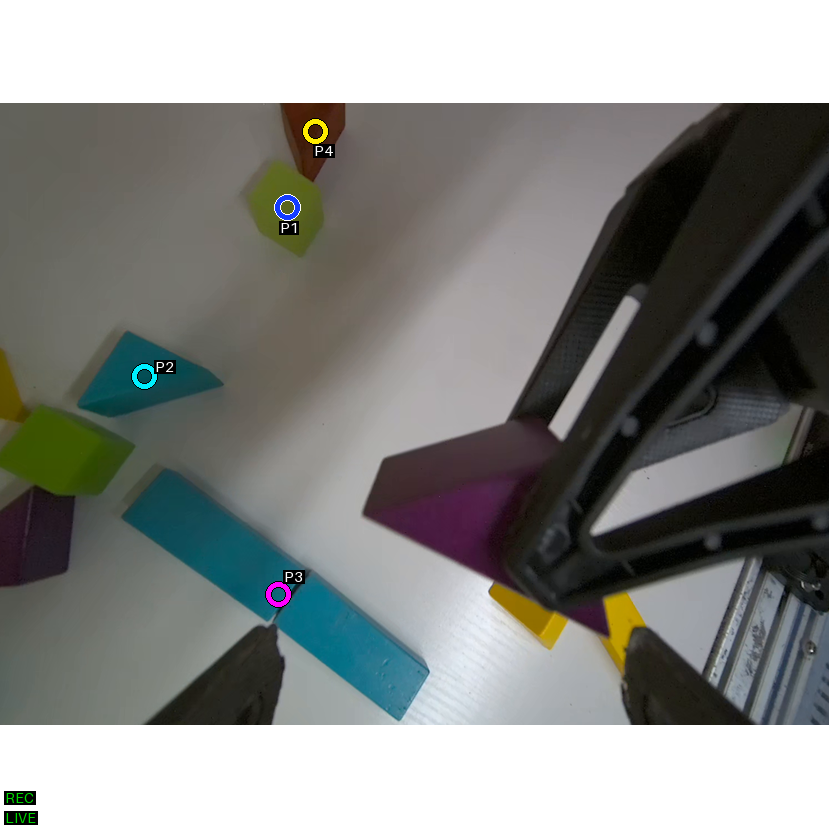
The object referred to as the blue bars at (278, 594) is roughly 0.090 m long.
